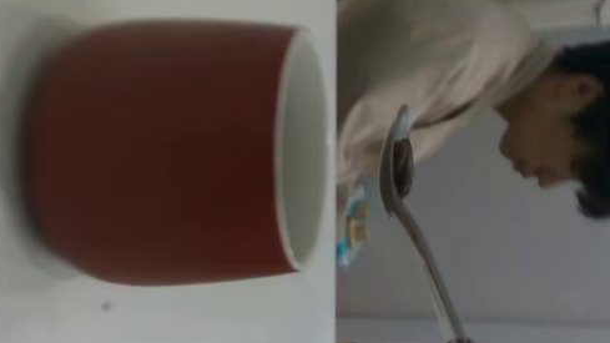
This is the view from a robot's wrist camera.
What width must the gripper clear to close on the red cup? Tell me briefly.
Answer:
Measured across, the red cup comes to 11.4 cm.
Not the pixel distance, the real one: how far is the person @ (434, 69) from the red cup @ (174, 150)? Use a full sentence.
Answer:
The segment joining the person and the red cup has a length of 80.8 cm.
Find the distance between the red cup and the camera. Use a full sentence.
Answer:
The red cup appears at a camera distance of 22.4 cm.
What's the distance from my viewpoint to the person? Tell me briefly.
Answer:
The person appears at a camera distance of 95.3 cm.
